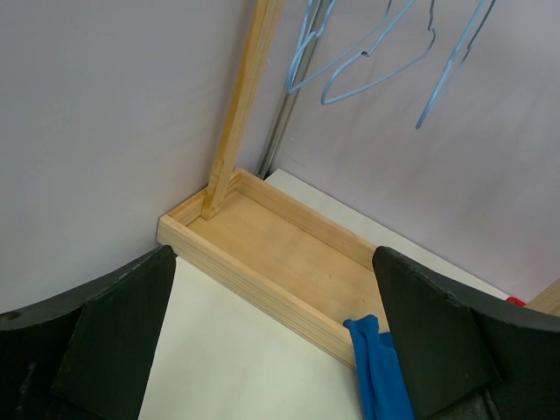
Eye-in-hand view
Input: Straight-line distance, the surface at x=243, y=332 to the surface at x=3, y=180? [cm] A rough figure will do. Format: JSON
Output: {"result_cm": 34}
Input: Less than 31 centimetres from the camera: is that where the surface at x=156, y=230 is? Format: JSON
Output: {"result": false}
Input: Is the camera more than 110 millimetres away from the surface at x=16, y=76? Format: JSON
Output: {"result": true}
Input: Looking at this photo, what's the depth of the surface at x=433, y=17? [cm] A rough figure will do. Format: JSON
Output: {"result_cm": 59}
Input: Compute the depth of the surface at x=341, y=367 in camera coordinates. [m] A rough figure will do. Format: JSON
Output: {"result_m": 0.49}
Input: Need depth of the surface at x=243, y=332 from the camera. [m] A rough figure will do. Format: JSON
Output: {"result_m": 0.49}
